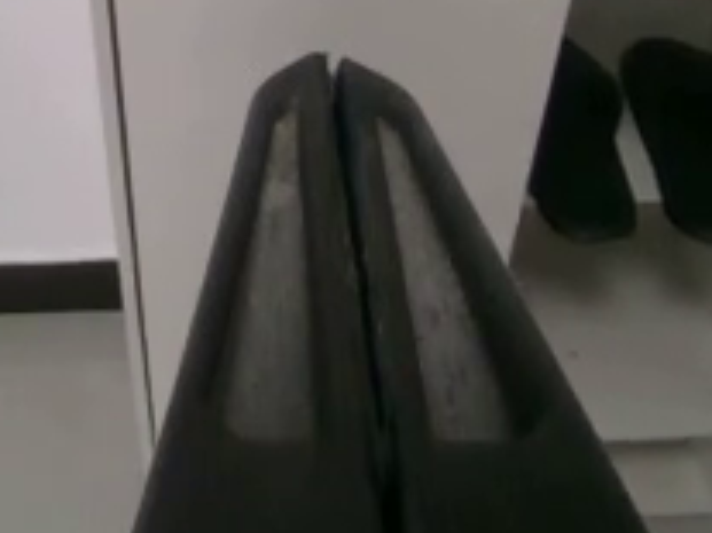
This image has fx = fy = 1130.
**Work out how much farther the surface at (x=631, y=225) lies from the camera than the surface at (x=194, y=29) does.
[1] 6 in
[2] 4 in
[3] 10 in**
3

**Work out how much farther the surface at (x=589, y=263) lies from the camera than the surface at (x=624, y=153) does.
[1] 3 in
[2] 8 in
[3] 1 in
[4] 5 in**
2

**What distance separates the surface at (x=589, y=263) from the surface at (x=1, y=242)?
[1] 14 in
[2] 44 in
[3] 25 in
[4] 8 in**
3

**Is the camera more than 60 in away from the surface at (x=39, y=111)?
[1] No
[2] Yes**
1

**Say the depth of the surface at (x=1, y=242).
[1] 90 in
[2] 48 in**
2

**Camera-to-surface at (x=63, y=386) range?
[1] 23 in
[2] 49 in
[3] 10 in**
2

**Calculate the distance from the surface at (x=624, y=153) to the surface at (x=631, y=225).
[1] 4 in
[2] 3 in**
1

